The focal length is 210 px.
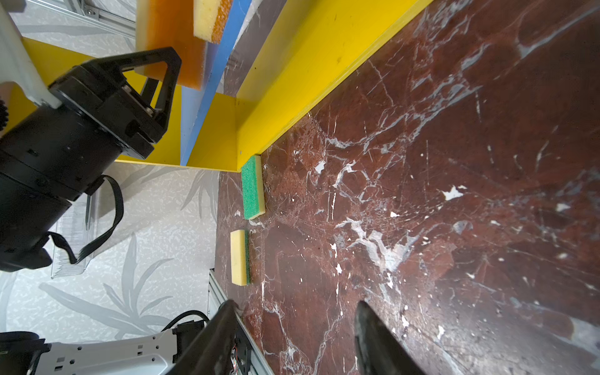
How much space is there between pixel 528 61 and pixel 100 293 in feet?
3.164

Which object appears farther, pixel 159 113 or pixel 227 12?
pixel 159 113

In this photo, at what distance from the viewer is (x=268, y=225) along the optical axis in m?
0.413

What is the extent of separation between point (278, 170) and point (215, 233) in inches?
21.20

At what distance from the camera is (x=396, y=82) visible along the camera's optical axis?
0.201 meters

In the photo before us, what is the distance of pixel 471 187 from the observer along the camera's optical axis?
0.150 metres

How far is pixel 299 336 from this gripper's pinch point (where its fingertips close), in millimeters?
269

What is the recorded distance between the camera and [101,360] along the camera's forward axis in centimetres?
34.0

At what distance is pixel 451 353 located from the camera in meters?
0.156

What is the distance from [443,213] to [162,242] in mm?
807

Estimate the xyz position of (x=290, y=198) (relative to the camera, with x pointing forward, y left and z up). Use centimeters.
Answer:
(35.1, 0.4, -1.5)

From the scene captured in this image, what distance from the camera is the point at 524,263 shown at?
0.127 m

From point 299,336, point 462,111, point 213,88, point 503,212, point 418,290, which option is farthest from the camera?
point 299,336

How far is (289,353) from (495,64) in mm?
398

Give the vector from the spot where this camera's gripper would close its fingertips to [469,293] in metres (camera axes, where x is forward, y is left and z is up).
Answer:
(0.054, -0.126, -0.018)

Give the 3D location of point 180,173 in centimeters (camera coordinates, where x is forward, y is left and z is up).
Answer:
(74.3, 39.2, 5.3)

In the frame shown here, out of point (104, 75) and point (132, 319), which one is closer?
point (104, 75)

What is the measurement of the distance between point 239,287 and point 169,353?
17.4cm

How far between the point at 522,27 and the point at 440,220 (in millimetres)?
125

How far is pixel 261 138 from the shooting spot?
1.416 feet

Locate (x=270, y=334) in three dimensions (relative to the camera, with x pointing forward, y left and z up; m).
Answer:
(0.388, 0.041, -0.249)

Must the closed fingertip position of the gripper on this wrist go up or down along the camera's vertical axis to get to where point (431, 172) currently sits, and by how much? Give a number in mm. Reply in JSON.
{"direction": "up", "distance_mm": 63}

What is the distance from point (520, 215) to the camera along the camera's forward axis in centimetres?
13.0

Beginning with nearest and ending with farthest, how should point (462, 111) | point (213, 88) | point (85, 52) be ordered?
point (462, 111), point (213, 88), point (85, 52)

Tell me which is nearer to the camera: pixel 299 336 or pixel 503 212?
pixel 503 212

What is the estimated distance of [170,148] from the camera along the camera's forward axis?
18.61 inches

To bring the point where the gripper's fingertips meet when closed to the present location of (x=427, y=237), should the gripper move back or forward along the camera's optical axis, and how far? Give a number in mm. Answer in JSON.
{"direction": "forward", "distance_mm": 79}
